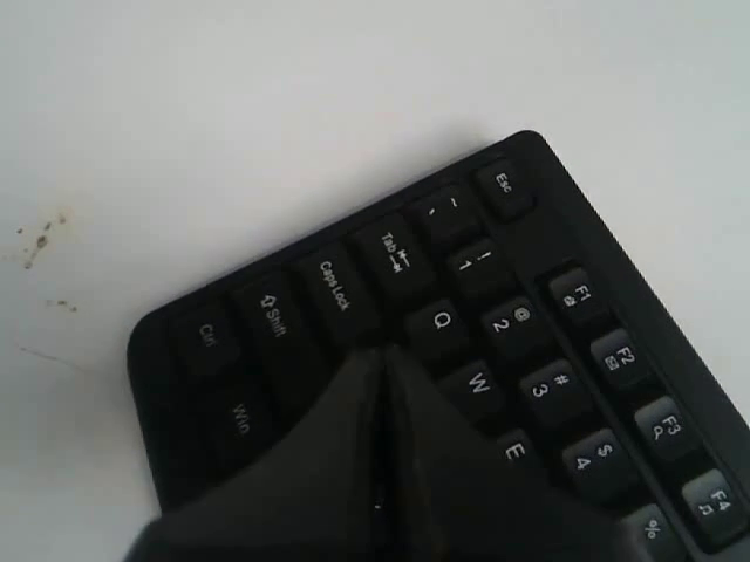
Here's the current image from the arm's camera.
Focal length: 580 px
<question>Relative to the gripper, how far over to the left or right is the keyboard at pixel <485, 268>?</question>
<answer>I'd say 3.0 cm right.</answer>
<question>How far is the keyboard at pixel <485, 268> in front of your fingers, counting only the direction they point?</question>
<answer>About 4.7 cm, forward only.</answer>
